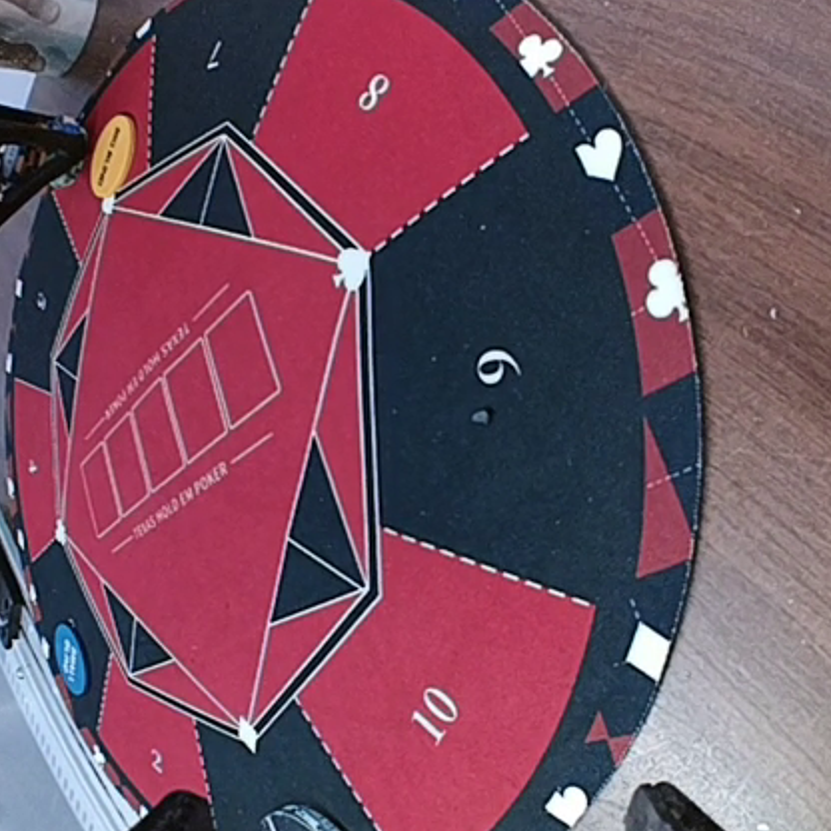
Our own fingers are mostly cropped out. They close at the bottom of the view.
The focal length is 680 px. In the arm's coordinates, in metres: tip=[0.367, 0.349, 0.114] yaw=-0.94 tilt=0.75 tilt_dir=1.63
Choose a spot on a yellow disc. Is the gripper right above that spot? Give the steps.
Yellow disc: at (116, 144)
Where the gripper would land: (645, 657)
Offset right in the image: about -0.278 m
Offset up in the image: about 0.230 m
Image right, in the arm's axes = (cos(yaw), sin(yaw)) = (cos(-0.94), sin(-0.94)) = (0.590, -0.808)
Image up, in the arm's axes = (-sin(yaw), cos(yaw)) = (0.808, 0.590)
Move = offset right * image right + offset up * image up = -0.278 * (0.590, -0.808) + 0.230 * (0.808, 0.590) = (0.022, 0.360) m
Goal = tip + move = (0.367, 0.349) + (0.022, 0.360) = (0.389, 0.709) m
Distance to move = sqrt(0.022^2 + 0.360^2) = 0.361 m
Lined up (within 0.02 m)? 0.361 >= 0.02, so no
